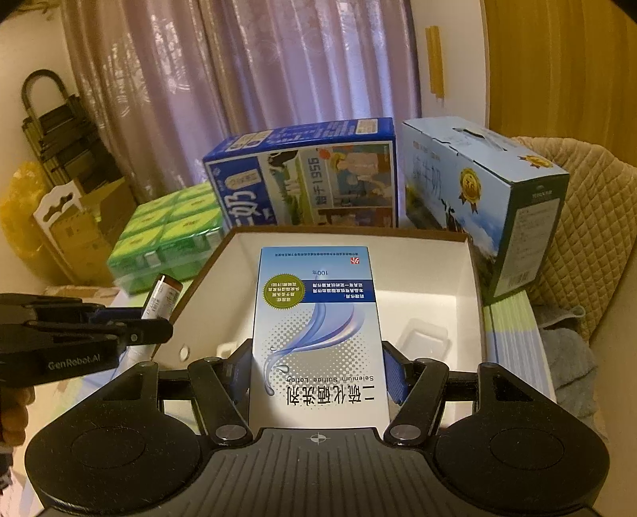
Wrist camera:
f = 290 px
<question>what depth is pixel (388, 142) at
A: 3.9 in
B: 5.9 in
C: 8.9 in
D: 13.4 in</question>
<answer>D</answer>
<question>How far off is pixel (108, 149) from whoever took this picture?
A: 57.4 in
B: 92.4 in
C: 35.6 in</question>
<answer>A</answer>
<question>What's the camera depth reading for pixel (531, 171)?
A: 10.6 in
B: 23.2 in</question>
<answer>A</answer>
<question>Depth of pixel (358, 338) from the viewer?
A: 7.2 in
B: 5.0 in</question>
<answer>B</answer>
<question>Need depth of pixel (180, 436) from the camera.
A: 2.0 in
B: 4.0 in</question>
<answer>A</answer>
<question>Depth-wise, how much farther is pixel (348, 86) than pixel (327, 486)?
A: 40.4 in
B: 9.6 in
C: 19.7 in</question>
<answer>A</answer>
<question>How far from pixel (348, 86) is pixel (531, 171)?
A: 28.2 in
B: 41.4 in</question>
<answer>B</answer>
